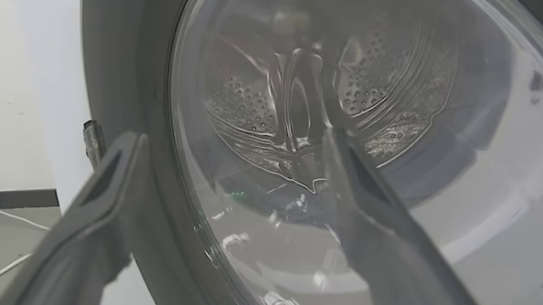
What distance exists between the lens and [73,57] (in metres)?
0.401

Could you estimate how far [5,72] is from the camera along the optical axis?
3.213 feet

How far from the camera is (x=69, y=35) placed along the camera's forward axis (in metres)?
0.394

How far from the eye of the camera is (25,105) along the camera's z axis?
1.015m

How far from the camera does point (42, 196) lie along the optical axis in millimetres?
1137

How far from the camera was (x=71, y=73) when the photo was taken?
0.407 meters

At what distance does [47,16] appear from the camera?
0.388 metres
